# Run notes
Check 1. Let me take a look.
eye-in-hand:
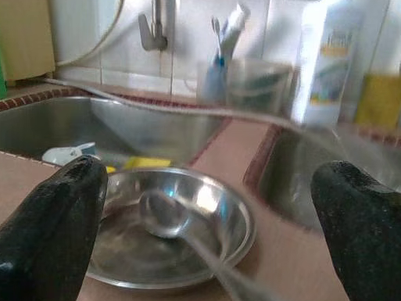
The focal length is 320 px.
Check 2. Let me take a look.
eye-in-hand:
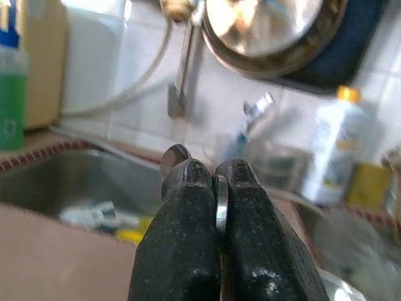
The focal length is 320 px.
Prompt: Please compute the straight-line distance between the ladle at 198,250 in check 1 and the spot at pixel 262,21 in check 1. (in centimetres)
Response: About 50.9cm.

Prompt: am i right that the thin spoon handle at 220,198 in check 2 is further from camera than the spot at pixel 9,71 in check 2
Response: No.

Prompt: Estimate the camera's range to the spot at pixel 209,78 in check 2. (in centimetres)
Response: About 69.7cm.

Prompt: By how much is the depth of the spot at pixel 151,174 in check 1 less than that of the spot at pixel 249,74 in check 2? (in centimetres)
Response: 36.7cm.

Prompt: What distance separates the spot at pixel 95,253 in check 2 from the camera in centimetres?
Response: About 30.9cm.

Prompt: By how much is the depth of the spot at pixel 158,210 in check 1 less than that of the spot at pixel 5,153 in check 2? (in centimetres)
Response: 24.9cm.

